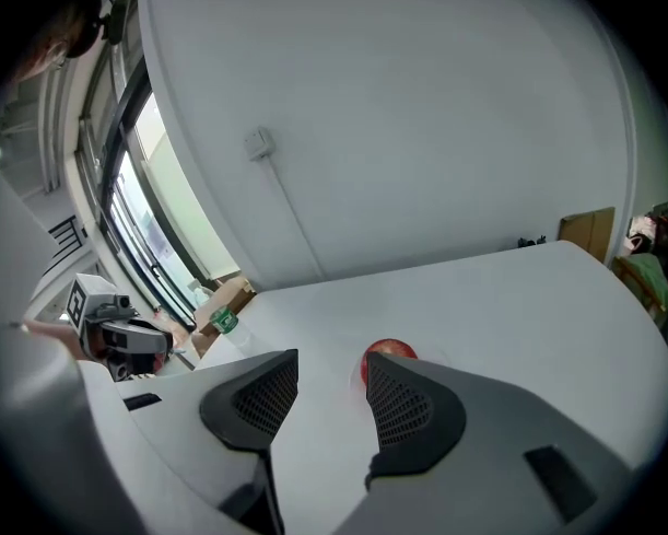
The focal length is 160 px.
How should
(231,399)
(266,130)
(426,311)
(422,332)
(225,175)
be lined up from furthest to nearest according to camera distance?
(225,175)
(266,130)
(426,311)
(422,332)
(231,399)

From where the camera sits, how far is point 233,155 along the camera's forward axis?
0.450 meters

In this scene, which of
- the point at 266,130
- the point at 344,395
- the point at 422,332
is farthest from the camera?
the point at 266,130

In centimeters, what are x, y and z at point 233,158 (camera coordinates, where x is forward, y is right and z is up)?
(45.4, -34.3, 37.7)

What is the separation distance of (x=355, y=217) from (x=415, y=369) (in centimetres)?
48.7

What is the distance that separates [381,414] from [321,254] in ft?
1.792

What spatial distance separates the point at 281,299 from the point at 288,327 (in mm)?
165

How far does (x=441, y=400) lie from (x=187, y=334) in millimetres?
3301

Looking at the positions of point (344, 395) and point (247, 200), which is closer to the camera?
point (344, 395)

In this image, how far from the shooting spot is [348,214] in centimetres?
50.5

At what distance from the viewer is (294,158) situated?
0.436 meters

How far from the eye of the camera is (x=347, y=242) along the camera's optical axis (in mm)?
556

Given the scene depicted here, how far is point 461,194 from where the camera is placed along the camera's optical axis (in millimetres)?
396

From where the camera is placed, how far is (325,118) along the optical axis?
363 millimetres

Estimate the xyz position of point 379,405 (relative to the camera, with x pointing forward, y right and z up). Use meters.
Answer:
(0.077, 0.027, -0.079)

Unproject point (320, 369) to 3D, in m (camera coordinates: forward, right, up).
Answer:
(0.281, -0.024, -0.192)

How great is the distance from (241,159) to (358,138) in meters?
0.384

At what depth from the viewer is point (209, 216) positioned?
575 mm

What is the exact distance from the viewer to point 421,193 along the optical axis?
0.424m

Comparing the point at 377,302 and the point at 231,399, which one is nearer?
the point at 231,399

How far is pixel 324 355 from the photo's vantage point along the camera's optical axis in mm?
307

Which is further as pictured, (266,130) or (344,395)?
(266,130)

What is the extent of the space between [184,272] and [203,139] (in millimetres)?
1468
